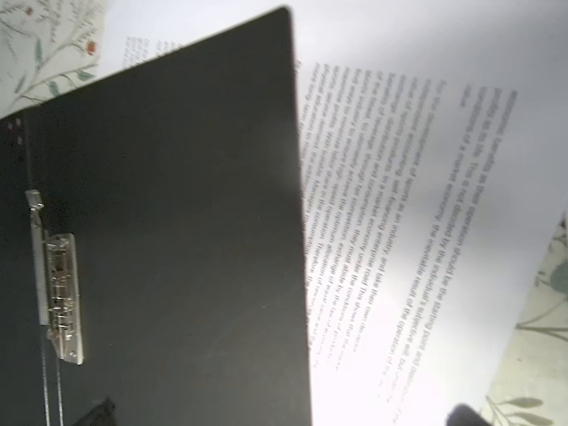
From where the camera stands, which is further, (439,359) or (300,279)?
(300,279)

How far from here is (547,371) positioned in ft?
0.422

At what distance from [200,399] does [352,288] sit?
0.124 metres

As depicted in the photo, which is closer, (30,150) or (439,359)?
(439,359)

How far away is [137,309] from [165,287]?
0.106 ft

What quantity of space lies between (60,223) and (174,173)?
133mm

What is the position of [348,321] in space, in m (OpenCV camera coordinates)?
(0.032, 0.052, 0.166)

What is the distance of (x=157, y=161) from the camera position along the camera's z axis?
227 mm

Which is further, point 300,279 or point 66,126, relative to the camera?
point 66,126

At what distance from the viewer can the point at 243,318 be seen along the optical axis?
19.5 centimetres

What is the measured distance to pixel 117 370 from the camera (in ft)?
0.806

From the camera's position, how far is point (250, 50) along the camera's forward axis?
19.5 cm

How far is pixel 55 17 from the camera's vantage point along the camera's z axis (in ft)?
0.933

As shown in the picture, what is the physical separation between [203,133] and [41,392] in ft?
0.893

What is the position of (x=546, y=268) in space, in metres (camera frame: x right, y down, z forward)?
(0.103, 0.021, 0.130)

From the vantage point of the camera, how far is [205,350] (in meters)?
0.207

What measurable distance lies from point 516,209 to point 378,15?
0.102 meters

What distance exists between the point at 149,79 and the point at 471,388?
0.247 metres

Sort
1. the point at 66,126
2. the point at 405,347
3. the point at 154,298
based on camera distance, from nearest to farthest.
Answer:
the point at 405,347 → the point at 154,298 → the point at 66,126

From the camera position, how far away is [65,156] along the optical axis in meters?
0.273

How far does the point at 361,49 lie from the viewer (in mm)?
165

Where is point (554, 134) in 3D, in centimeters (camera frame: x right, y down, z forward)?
(10.4, -2.8, 13.0)

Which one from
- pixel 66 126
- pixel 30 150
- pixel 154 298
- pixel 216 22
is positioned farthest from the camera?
pixel 30 150
